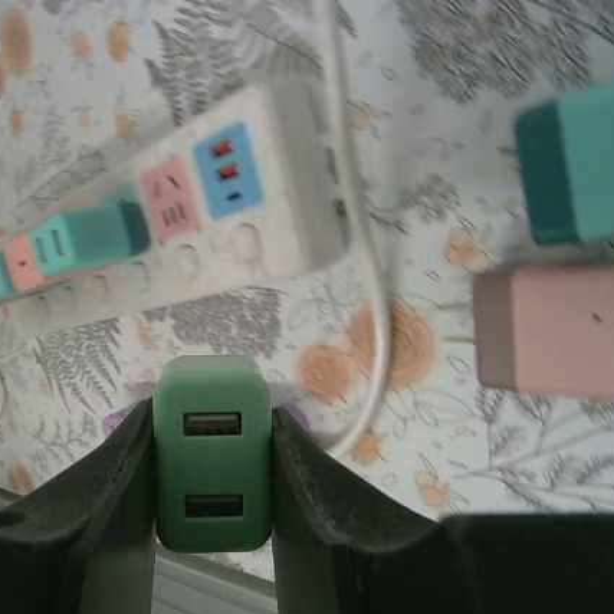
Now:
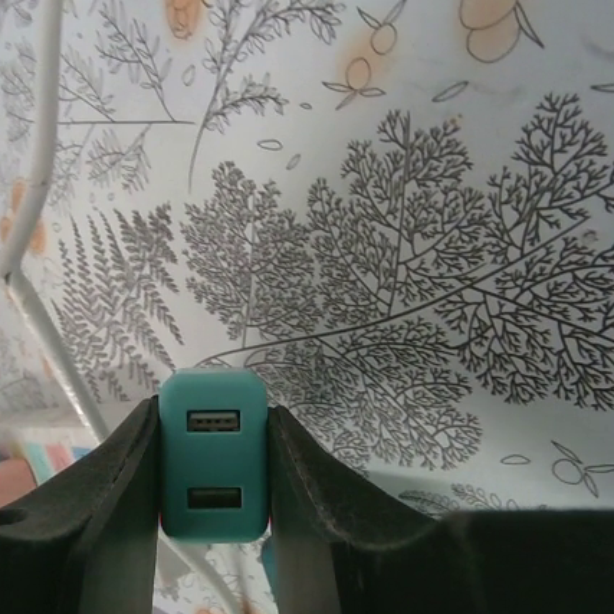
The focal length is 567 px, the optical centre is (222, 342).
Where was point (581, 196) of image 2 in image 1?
out of view
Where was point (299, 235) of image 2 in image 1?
out of view
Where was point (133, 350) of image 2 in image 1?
[284, 30]
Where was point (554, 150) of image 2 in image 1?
out of view
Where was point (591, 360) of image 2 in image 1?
out of view
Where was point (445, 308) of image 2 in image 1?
out of view
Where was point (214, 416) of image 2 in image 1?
moved
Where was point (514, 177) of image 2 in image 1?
out of view
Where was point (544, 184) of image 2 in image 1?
out of view
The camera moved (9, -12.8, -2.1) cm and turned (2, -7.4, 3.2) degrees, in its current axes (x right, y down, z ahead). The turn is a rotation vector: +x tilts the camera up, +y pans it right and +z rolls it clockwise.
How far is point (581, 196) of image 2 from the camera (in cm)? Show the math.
Match in image 1: out of view, so can't triangulate
Estimated depth ≈ 10.0 cm
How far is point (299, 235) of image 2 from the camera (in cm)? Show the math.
Match in image 1: out of view, so can't triangulate
Estimated depth ≈ 15.6 cm
